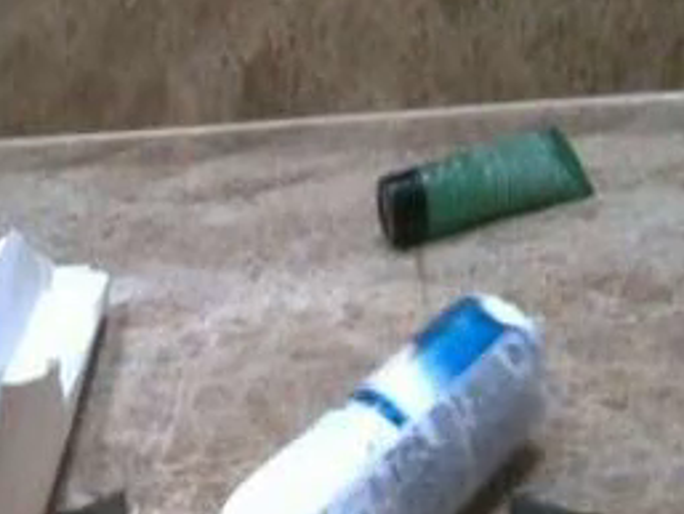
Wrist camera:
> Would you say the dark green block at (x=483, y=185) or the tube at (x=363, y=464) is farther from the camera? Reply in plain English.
Of the dark green block at (x=483, y=185) and the tube at (x=363, y=464), the one farther from the camera is the dark green block.
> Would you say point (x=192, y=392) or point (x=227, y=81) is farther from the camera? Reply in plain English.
Of point (x=192, y=392) and point (x=227, y=81), the one farther from the camera is point (x=227, y=81).
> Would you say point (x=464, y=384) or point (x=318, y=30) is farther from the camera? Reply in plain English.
Of point (x=464, y=384) and point (x=318, y=30), the one farther from the camera is point (x=318, y=30).
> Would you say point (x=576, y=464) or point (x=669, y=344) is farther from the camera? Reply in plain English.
Of point (x=576, y=464) and point (x=669, y=344), the one farther from the camera is point (x=669, y=344).
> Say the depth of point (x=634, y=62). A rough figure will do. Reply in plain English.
In camera coordinates, point (x=634, y=62) has a depth of 503 mm.
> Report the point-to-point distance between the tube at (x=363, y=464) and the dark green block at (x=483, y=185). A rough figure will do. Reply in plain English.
The segment joining the tube at (x=363, y=464) and the dark green block at (x=483, y=185) has a length of 200 mm.
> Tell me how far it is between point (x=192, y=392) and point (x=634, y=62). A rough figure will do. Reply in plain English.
The estimated distance from point (x=634, y=62) to point (x=192, y=392) is 305 mm.
